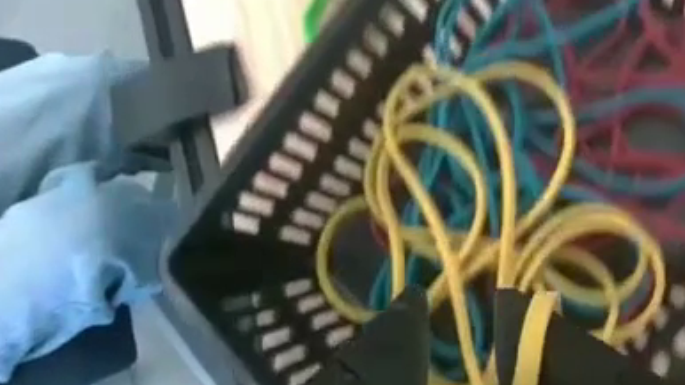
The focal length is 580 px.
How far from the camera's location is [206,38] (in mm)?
233

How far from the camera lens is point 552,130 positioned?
15.2cm

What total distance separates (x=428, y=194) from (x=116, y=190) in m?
0.505

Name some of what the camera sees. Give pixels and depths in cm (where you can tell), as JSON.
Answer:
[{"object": "bin", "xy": [297, 190], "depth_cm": 17.1}, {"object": "yellow rubber band strand", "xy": [526, 352]}]

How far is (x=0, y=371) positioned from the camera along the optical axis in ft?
2.134

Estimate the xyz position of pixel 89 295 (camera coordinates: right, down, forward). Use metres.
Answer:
(-0.246, 0.102, 0.594)

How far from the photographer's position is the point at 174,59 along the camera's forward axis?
9.01 inches

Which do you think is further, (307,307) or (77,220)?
(77,220)

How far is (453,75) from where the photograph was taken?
150 millimetres

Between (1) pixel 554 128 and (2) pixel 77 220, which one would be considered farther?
(2) pixel 77 220

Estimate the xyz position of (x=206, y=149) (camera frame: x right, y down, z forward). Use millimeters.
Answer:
(-51, -16, 227)

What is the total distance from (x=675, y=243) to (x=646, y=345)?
3.0 cm

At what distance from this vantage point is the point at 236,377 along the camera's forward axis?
0.148 m

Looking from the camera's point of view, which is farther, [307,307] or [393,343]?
[307,307]

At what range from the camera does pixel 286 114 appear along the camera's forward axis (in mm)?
152

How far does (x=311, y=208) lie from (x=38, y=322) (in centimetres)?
53.5

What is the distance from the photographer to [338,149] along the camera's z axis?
0.170 meters

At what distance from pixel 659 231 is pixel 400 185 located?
0.236 ft
